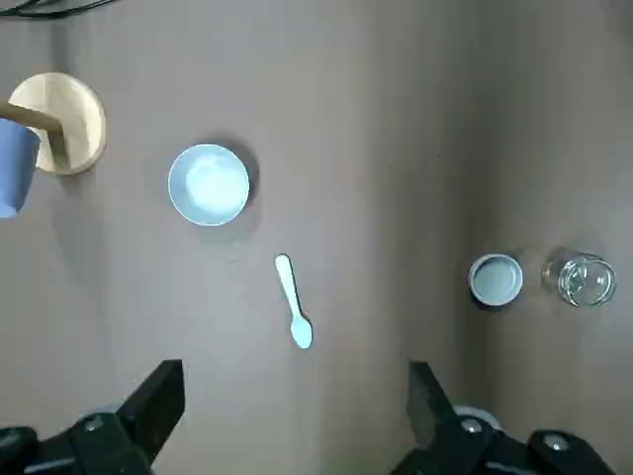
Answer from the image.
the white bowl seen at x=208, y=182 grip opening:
11.9 centimetres.
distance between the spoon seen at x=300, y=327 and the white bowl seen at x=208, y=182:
27.6 centimetres.
